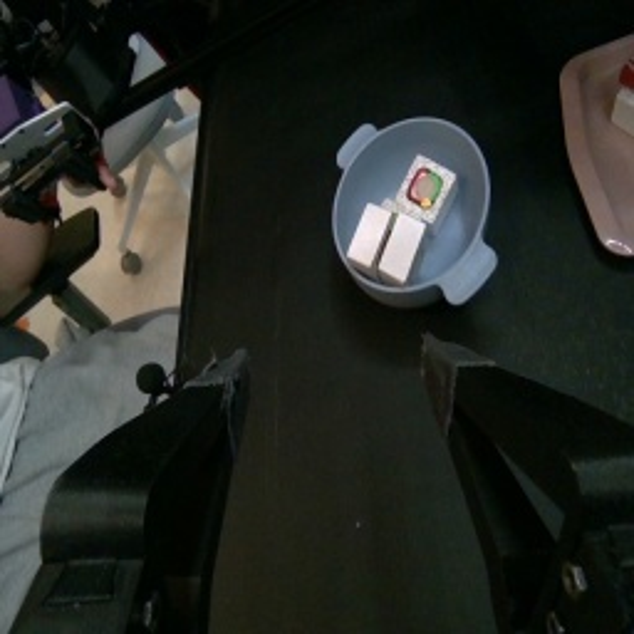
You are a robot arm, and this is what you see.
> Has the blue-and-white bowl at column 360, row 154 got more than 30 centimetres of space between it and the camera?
yes
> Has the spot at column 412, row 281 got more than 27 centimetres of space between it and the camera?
yes
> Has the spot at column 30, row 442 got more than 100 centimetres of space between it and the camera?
no
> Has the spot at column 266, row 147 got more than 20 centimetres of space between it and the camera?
yes
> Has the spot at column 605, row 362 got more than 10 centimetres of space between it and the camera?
yes
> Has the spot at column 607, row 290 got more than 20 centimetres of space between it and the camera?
yes
